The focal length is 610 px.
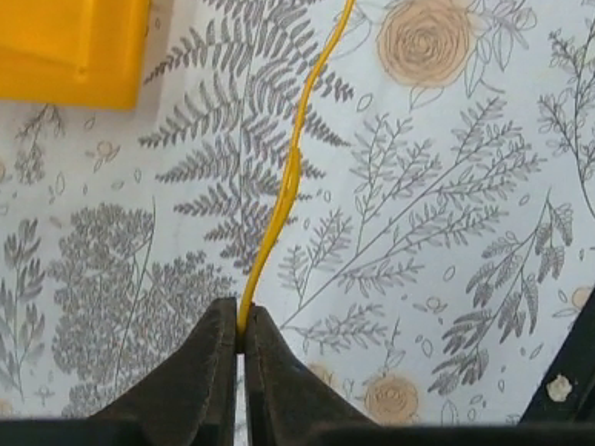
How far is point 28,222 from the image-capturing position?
31.2 cm

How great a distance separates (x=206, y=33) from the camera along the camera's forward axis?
0.917ft

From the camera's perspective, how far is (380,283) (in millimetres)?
297

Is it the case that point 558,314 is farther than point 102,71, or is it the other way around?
point 558,314

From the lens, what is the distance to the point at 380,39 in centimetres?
27.2

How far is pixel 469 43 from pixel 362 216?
0.09 meters

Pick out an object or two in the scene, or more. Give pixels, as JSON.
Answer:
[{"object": "yellow cable", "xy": [297, 163]}]

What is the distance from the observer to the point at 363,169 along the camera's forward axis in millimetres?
286

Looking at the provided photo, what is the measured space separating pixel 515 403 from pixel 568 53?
165 millimetres

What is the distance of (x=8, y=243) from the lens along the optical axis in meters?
0.32

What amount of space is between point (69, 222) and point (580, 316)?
0.846ft

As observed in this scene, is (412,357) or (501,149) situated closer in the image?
(501,149)

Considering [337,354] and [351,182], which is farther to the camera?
[337,354]

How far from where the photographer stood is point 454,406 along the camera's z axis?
30.7cm

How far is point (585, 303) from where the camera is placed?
290 mm

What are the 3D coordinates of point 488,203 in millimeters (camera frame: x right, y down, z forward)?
(86, -9, 283)

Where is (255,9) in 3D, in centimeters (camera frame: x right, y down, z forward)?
(-1.9, -9.6, 27.5)

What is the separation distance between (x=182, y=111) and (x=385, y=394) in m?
0.17
